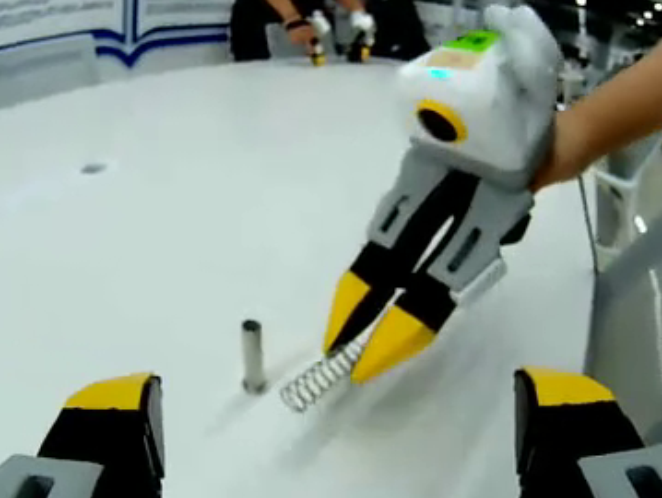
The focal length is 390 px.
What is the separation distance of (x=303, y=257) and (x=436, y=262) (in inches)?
7.22

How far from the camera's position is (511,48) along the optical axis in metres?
0.143

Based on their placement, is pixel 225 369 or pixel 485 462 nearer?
pixel 485 462

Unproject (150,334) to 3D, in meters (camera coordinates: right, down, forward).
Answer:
(-0.131, 0.066, 0.260)

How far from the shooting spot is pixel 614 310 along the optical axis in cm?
32.1

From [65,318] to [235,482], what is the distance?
18.3 centimetres

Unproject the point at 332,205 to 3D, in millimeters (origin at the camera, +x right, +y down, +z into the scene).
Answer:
(2, -50, 450)

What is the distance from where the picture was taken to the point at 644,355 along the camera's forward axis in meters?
0.248

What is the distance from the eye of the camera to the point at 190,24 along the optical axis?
2091 mm

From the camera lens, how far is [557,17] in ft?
13.196

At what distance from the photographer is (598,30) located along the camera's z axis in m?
3.856

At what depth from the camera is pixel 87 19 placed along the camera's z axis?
60.99 inches

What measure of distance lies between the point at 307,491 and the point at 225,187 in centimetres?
36.2

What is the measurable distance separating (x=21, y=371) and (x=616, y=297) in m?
0.530

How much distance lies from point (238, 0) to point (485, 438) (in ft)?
5.511

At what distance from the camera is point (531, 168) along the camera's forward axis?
0.590 feet

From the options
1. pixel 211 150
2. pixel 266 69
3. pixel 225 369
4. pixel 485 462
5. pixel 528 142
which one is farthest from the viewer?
pixel 266 69

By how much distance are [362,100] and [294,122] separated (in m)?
0.290

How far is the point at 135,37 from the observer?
1851 millimetres

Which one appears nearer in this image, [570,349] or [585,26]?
[570,349]

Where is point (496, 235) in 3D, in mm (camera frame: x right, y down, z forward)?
(83, -5, 183)

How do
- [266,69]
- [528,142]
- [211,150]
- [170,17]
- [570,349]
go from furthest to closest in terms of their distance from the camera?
[170,17] > [266,69] > [211,150] > [570,349] > [528,142]

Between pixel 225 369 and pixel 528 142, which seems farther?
pixel 225 369
